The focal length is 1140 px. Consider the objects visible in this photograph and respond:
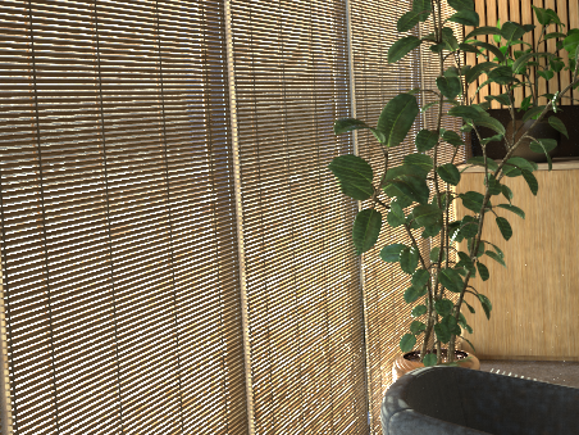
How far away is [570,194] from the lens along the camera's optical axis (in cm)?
721

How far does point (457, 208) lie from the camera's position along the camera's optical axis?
747 centimetres

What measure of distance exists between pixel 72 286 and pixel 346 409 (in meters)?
2.45

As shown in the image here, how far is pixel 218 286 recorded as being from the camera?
380cm

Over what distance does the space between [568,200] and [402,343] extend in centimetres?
213

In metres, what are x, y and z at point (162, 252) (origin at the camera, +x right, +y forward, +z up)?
(-0.38, 3.41, -0.10)

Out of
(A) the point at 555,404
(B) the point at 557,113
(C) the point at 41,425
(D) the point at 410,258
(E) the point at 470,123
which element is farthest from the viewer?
(B) the point at 557,113

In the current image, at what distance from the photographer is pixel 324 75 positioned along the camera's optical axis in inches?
194

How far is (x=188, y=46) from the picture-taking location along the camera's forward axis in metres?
3.61

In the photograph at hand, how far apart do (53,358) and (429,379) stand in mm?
1104

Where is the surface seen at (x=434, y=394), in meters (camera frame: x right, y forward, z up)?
(0.42, 3.31, -0.51)

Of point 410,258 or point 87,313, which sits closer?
point 87,313

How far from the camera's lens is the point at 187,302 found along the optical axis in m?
3.57

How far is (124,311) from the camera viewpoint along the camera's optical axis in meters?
3.19

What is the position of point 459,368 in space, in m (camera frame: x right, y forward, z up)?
(0.51, 3.42, -0.45)

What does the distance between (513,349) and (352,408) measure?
8.25ft

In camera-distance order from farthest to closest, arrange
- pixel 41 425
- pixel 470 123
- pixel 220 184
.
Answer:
pixel 470 123
pixel 220 184
pixel 41 425

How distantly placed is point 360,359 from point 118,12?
2.65m

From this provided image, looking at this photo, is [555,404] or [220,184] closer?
[555,404]

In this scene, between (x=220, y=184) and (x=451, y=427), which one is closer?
(x=451, y=427)

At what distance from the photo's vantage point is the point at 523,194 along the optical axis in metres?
7.31

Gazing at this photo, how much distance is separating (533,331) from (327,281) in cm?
290

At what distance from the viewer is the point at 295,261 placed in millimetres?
4524
